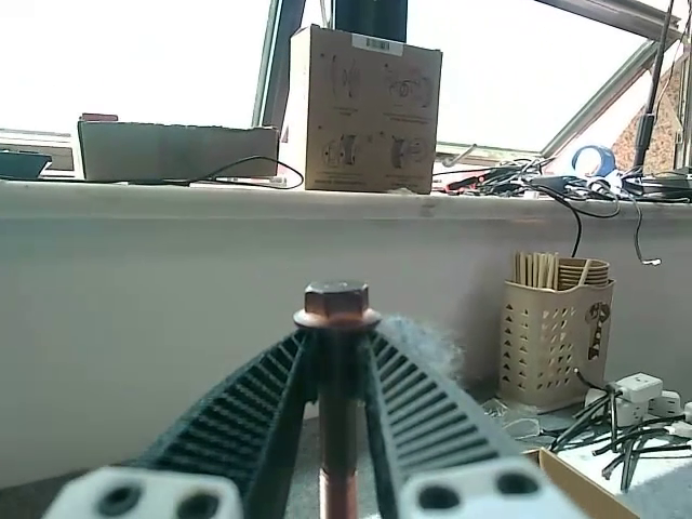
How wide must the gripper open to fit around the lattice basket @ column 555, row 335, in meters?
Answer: Roughly 0.145 meters.
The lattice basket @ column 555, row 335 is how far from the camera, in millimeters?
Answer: About 608 millimeters.
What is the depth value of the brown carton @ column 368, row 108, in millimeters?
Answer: It's 598 millimeters away.
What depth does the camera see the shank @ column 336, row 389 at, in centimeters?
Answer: It's about 11.8 centimeters away.
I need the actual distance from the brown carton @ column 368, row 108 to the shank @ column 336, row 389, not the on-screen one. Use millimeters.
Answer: My estimate is 528 millimeters.
